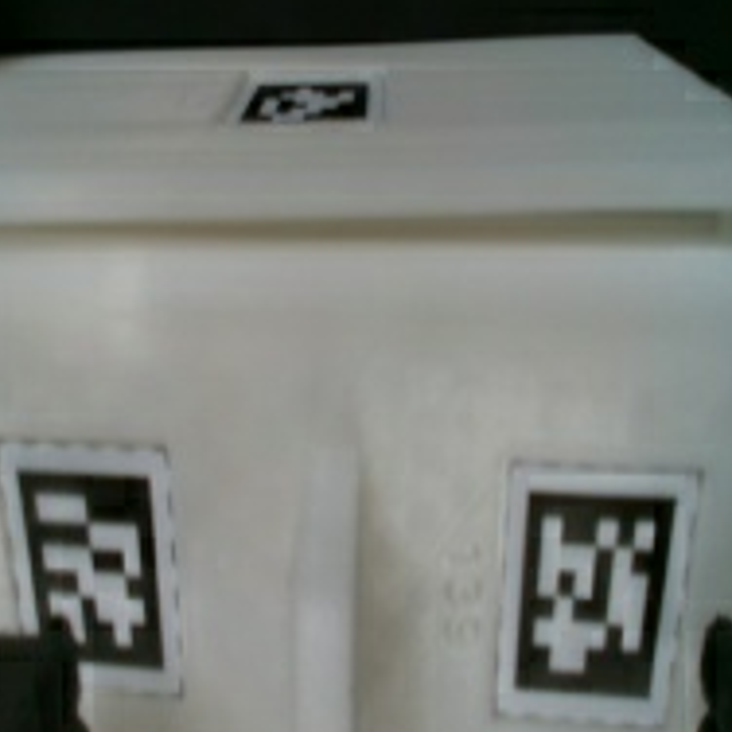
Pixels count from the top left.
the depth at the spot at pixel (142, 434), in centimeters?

Maybe 8.6 cm.

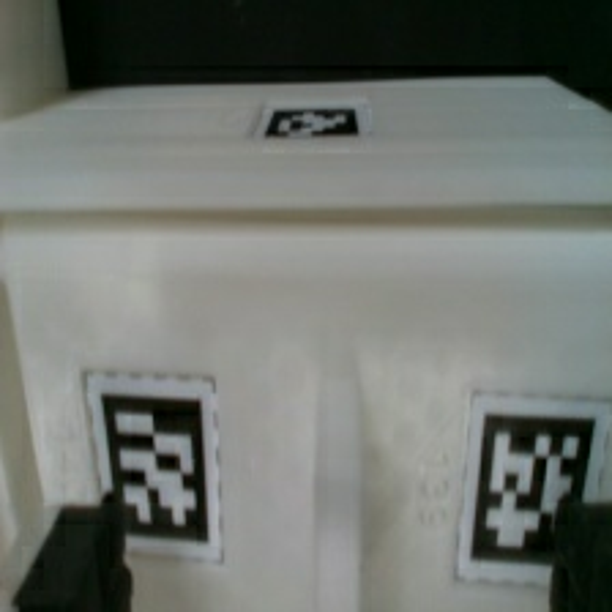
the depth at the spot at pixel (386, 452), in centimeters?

Maybe 8.3 cm.

